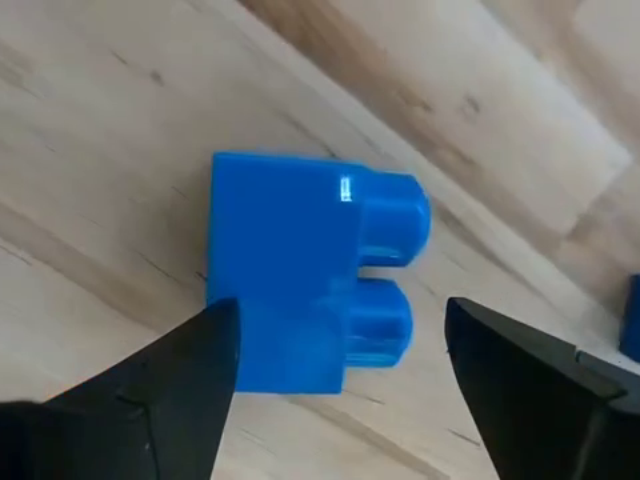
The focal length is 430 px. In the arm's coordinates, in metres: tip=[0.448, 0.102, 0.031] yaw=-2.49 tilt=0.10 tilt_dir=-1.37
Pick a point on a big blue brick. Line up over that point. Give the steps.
Big blue brick: pixel (312, 272)
Spot straight below the gripper: (346, 307)
Offset right in the picture ≈ -0.010 m
Offset up in the picture ≈ 0.010 m
Picture right, in the arm's axes = (cos(yaw), sin(yaw)) = (cos(-2.49), sin(-2.49)) = (-0.795, -0.606)
Picture up, in the arm's axes = (-sin(yaw), cos(yaw)) = (0.606, -0.795)
Move = offset right * picture right + offset up * picture up = -0.010 * (-0.795, -0.606) + 0.010 * (0.606, -0.795) = (0.014, -0.002) m
Target = tip + move = (0.448, 0.102) + (0.014, -0.002) = (0.462, 0.100) m
Length of the move = sqrt(0.014^2 + (-0.002)^2) = 0.014 m
Lined up to begin with (within 0.02 m)? 0.014 < 0.02, so yes
